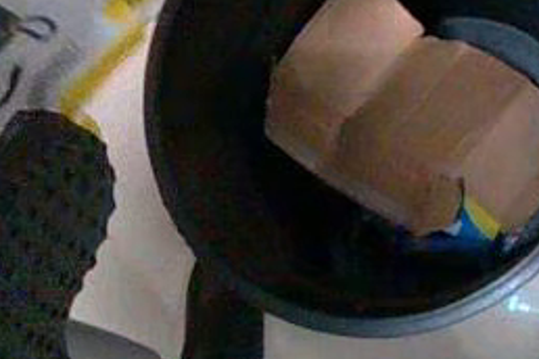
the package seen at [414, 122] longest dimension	8 in
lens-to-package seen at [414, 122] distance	23 in
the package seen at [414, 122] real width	5 in
